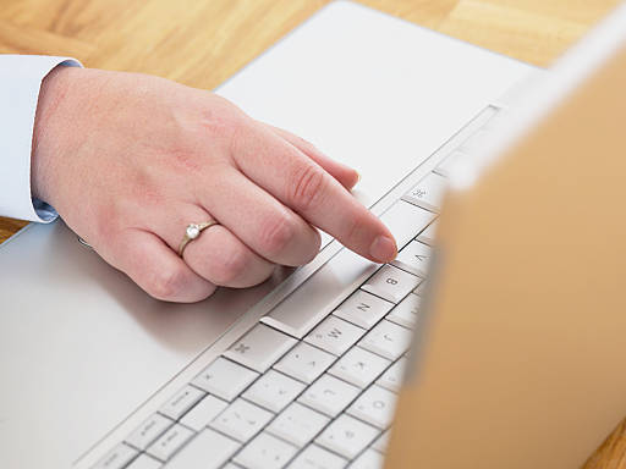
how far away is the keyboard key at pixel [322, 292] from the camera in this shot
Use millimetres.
633 mm

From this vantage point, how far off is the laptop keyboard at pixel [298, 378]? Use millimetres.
590 mm

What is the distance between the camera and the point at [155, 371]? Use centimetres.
60 cm

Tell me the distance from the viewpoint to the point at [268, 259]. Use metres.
0.63 m

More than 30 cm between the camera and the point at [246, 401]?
Yes

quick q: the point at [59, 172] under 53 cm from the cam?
No

